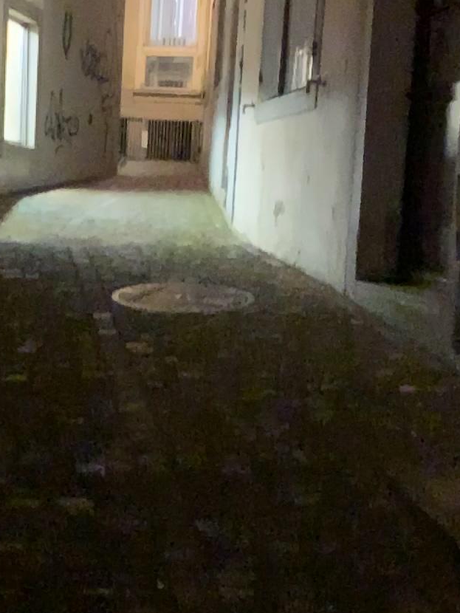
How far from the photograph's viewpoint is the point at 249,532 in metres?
2.87

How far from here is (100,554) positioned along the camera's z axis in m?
2.68

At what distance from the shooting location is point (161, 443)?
3.51 metres

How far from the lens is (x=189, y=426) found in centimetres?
369
